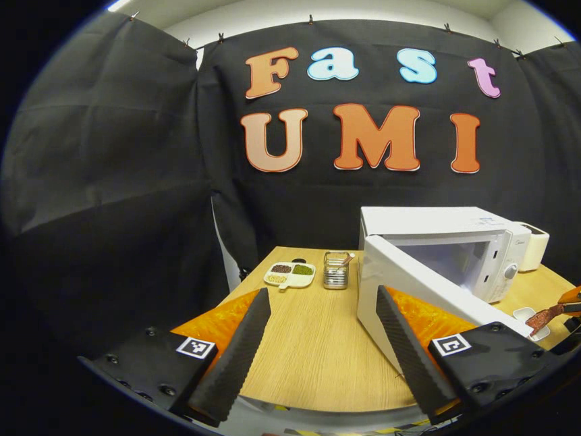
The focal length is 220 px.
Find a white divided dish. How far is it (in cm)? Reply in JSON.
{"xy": [287, 279], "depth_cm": 64.6}
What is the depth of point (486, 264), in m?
0.37
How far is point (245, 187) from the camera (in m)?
1.05
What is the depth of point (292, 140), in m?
0.92
